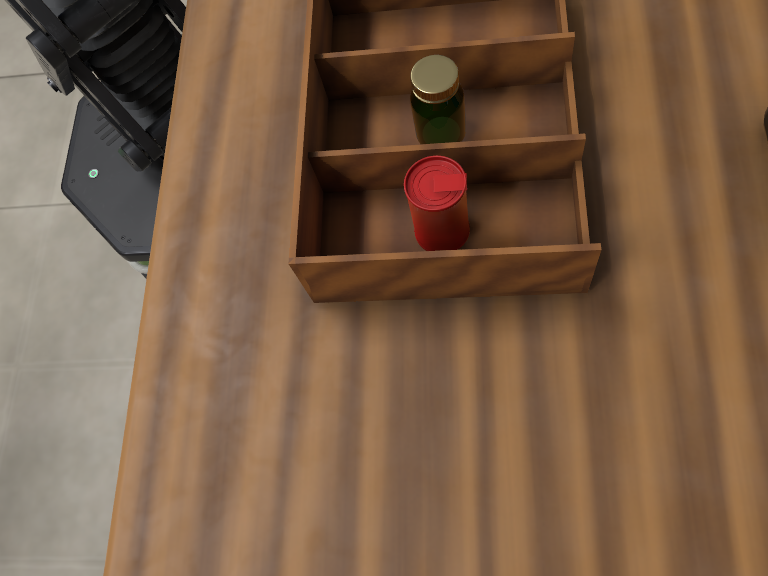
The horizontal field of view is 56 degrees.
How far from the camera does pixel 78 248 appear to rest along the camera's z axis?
1664mm

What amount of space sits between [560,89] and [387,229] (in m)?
0.198

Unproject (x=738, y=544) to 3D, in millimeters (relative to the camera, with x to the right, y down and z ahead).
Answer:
(238, 172, 481)

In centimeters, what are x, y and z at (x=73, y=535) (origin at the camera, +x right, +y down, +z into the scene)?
(-61.2, 48.8, 141.3)

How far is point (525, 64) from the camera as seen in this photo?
608 millimetres

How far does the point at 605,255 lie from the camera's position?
1.876 feet

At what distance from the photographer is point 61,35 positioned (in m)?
0.942

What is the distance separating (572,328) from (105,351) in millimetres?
1255

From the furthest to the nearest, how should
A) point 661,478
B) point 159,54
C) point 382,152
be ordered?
point 159,54, point 382,152, point 661,478

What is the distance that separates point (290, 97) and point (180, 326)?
0.239 metres

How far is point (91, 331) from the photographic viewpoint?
1.577 metres

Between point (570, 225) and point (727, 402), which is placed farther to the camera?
point (570, 225)

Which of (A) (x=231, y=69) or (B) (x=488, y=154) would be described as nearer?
(B) (x=488, y=154)

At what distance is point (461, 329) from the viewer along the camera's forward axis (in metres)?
0.566

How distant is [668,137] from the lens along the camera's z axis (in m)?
0.603

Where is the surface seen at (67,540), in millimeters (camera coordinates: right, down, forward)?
(-623, 497, 1411)

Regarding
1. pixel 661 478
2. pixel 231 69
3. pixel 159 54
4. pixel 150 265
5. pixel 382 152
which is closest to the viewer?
pixel 661 478

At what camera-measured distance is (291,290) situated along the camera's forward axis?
60.0 centimetres

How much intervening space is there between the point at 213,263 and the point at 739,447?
0.436 metres

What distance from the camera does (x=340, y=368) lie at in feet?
1.864

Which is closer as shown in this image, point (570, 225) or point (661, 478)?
point (661, 478)

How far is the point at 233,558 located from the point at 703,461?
0.344m

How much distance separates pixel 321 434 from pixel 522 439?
152 mm
